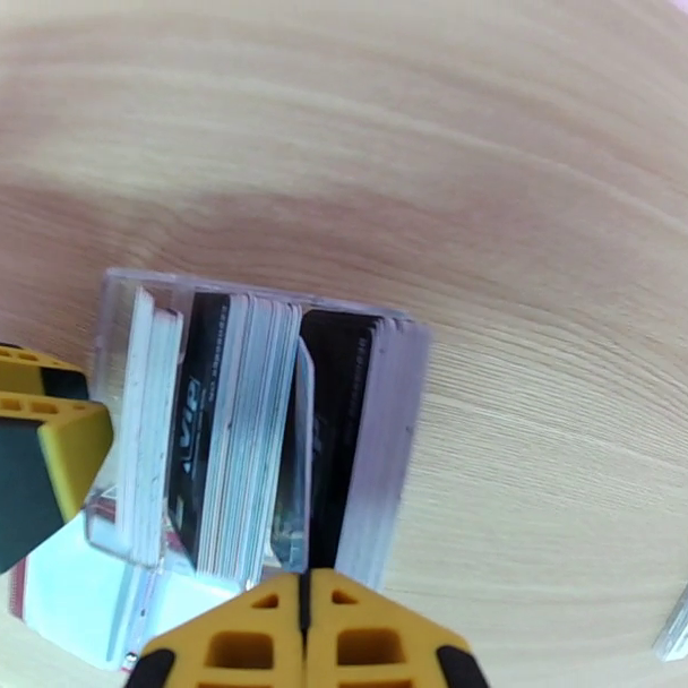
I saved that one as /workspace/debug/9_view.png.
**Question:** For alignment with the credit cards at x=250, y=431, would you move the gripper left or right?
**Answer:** left

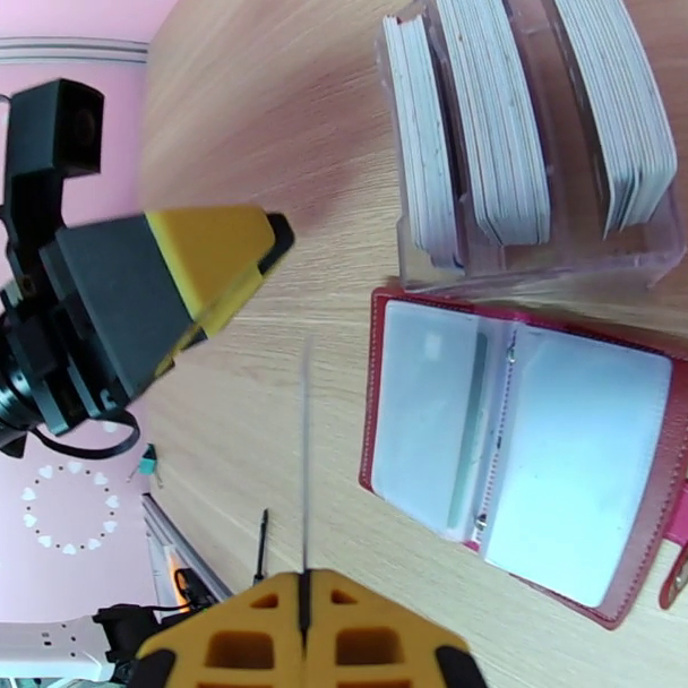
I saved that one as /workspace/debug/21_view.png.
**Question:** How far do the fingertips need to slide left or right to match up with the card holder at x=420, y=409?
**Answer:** 4.9 centimeters to the right

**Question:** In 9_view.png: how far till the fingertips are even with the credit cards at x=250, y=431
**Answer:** 4.9 centimeters

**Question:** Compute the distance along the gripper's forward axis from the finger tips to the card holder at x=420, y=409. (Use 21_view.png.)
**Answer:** 11.0 centimeters

